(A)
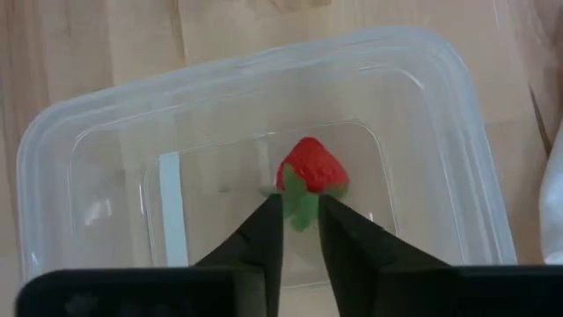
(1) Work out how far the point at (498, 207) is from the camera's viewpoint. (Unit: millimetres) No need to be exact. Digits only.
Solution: 97
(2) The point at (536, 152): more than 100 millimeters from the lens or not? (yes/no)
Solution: Yes.
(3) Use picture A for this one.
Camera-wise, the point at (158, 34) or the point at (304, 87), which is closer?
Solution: point at (304, 87)
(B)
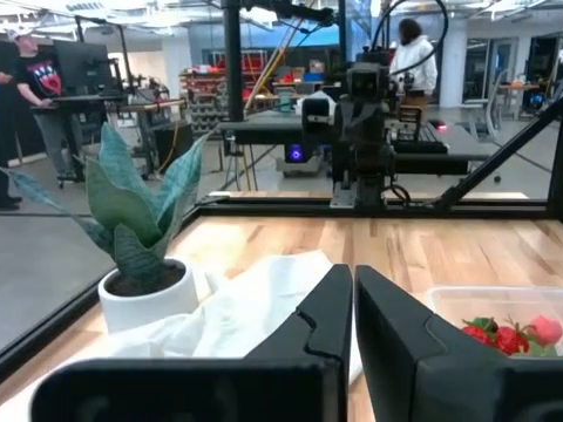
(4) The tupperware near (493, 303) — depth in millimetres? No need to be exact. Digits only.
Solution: 408
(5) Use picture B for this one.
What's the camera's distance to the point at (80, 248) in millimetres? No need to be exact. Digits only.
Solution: 2807
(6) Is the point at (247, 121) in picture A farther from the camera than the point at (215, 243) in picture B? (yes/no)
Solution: No.
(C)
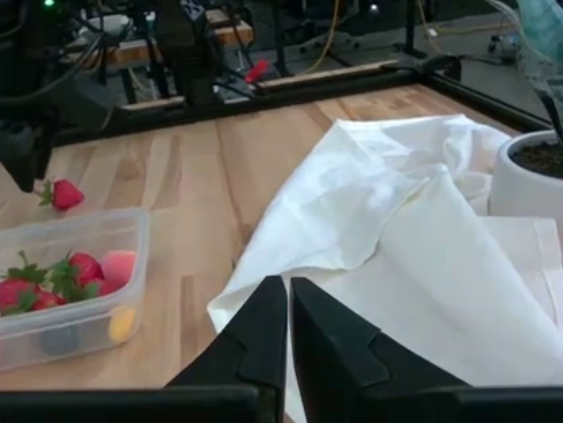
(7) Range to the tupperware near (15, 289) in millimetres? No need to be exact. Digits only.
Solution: 302
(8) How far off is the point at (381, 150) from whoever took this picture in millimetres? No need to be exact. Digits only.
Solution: 507
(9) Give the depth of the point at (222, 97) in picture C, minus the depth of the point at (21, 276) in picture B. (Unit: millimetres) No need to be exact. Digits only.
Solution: -1737
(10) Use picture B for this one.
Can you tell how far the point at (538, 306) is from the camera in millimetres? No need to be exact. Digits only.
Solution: 391
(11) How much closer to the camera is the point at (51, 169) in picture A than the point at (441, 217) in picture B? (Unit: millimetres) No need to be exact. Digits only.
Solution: 608
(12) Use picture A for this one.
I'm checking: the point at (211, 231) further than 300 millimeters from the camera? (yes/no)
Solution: No.
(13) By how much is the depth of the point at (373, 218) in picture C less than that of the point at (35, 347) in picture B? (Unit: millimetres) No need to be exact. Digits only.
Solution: 72
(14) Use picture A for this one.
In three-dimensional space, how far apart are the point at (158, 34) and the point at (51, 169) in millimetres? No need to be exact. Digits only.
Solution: 100
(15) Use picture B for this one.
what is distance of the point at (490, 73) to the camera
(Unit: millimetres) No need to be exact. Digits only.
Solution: 3975
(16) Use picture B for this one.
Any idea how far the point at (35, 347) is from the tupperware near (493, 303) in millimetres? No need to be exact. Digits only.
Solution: 511
